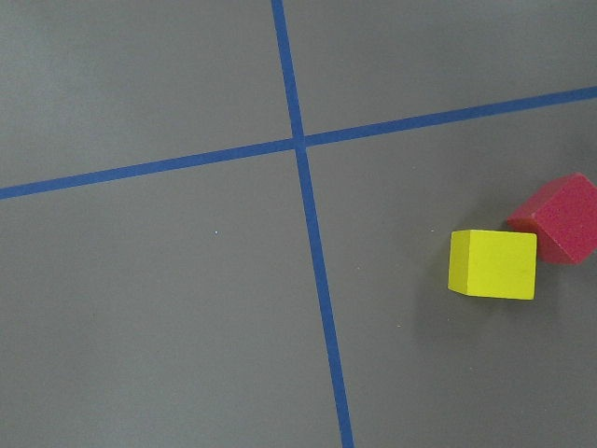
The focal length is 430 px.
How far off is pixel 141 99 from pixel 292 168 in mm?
153

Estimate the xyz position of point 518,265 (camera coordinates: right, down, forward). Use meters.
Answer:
(0.162, 0.029, 0.320)

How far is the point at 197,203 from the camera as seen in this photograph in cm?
38.8

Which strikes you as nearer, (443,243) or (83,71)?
(443,243)

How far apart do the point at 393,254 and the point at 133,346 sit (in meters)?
0.24

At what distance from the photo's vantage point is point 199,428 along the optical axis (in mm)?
381

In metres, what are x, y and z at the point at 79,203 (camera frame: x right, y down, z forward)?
(-0.200, -0.021, 0.395)

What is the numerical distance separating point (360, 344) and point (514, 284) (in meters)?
0.13

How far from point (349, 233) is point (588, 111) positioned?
0.23 meters

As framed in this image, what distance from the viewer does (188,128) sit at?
39.1 cm

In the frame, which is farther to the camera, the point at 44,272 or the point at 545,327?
the point at 44,272

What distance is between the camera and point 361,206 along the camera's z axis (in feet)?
1.25

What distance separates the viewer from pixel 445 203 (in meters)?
0.38

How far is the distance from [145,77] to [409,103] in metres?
0.24

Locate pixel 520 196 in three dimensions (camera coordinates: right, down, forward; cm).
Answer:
(19.1, -2.5, 37.2)

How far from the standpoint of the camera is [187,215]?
38.9 centimetres

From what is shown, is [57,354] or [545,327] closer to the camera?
[545,327]

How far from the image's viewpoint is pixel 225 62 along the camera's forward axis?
0.39 m

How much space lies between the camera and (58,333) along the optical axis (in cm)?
39.2

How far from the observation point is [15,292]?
0.40 m

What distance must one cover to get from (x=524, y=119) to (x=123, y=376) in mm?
419
